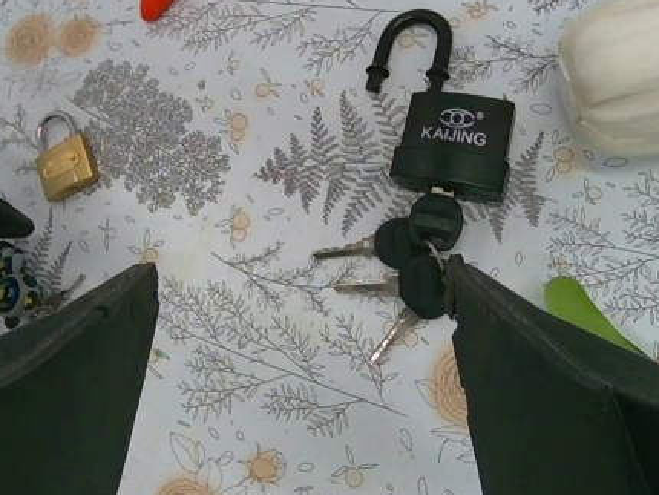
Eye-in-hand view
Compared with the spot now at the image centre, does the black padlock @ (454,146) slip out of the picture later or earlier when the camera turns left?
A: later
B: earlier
B
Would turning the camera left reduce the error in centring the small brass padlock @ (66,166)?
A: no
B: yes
B
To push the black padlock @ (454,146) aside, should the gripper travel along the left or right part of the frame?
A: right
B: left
A
